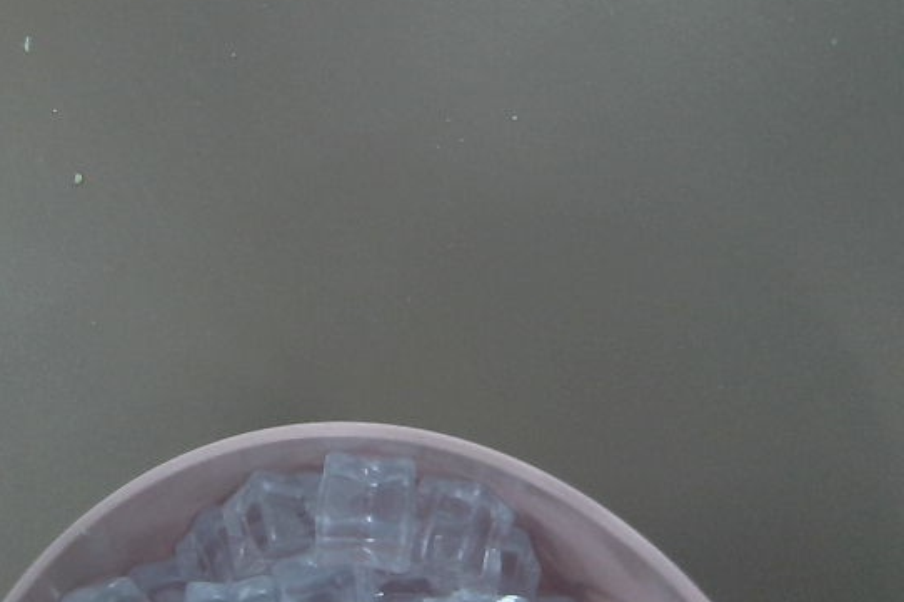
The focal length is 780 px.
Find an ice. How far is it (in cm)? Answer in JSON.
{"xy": [364, 521], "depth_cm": 19.5}
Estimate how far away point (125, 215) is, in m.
0.311
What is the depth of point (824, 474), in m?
0.244
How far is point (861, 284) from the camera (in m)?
0.254
